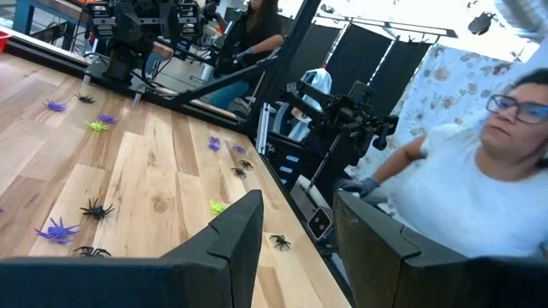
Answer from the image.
**Question:** Is the spot at pixel (128, 183) more than 80 cm from where the picture was taken? Answer yes or no.
**Answer:** No.

**Question:** Which has the lower depth value, the spot at pixel (117, 168) or the spot at pixel (253, 228)?
**Answer:** The spot at pixel (253, 228), it seems.

**Question:** Of the spot at pixel (413, 104) and the spot at pixel (80, 178), which sits deeper in the scene?
**Answer:** The spot at pixel (413, 104) is further away.

**Question:** Which of these two is further from the camera: the spot at pixel (205, 217), the spot at pixel (157, 247)?
**Answer:** The spot at pixel (205, 217) is further away.

**Question:** Checking: how far is the spot at pixel (413, 104) from the spot at pixel (117, 168)?
**Answer:** About 193.9 cm.

**Question:** Can you measure the spot at pixel (80, 178) to the spot at pixel (157, 247)?
**Answer:** roughly 14.2 cm

